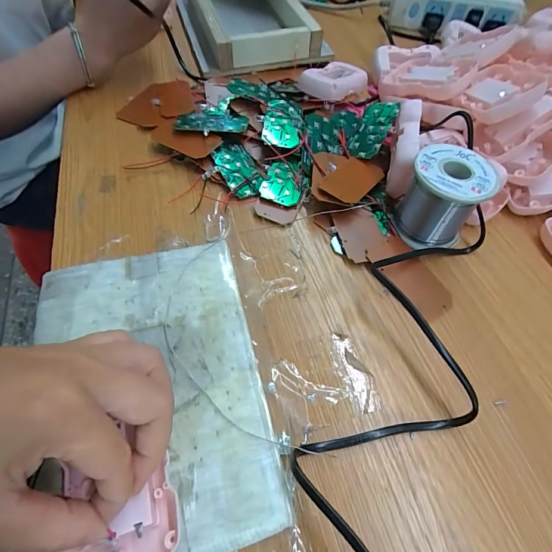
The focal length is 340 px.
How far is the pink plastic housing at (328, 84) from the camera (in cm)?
39.0
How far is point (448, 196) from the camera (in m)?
0.252
